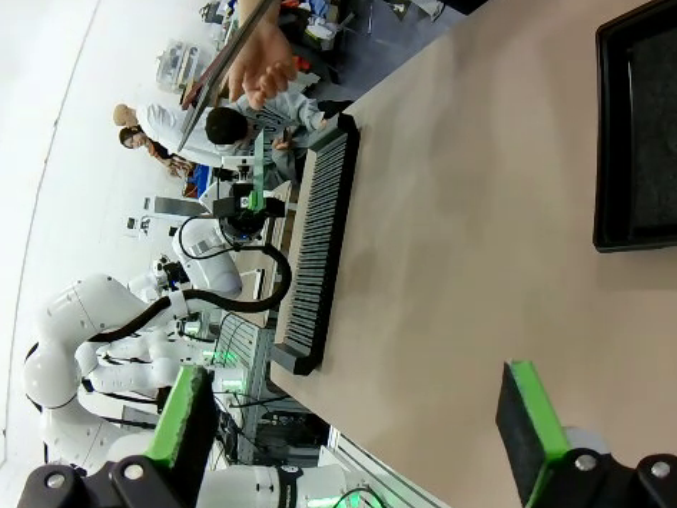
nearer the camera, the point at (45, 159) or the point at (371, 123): the point at (371, 123)
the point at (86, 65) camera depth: 4.96 metres
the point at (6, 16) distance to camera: 4.50 metres
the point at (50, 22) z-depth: 4.75 metres
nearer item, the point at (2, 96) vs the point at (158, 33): the point at (2, 96)
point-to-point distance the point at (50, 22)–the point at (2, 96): 1.03 metres
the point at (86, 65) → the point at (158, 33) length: 0.91 metres
